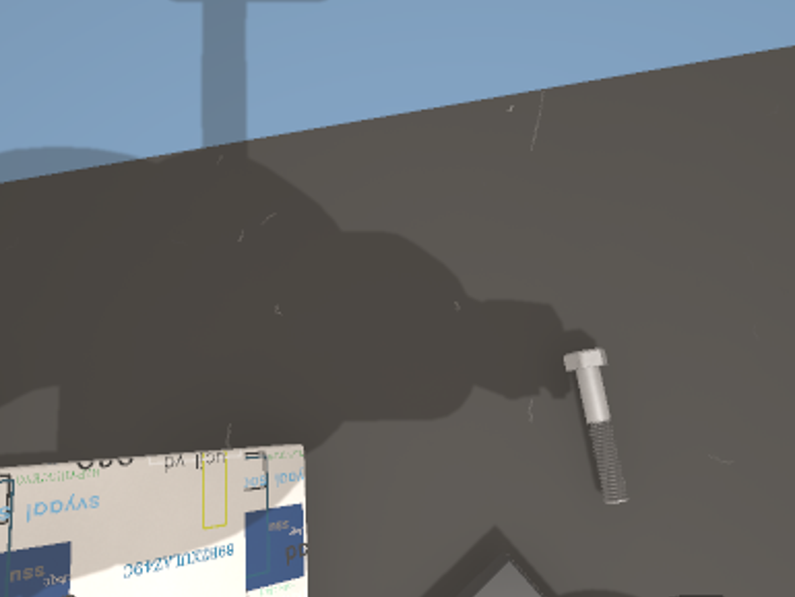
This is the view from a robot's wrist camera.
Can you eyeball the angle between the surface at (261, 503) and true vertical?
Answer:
43°.
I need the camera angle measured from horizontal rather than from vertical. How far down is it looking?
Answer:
79°.
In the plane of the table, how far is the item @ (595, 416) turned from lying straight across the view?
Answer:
81°.
